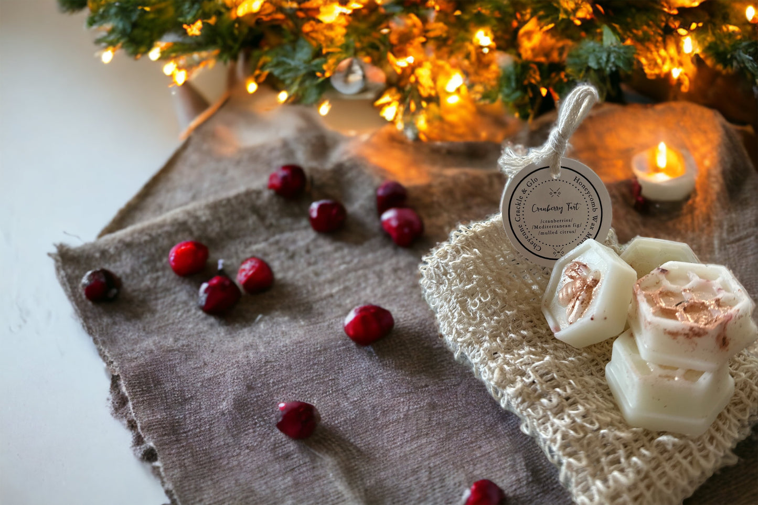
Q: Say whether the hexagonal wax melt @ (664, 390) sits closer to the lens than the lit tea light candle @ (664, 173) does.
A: yes
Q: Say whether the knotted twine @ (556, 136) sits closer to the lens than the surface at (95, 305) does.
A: yes
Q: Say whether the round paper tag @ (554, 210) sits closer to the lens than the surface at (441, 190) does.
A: yes
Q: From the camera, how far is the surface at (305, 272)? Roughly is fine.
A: The surface at (305, 272) sits about 44 centimetres away.
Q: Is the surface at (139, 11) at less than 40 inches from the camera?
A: yes
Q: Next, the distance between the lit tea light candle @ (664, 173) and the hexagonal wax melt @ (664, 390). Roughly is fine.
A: Best guess: 18 centimetres.
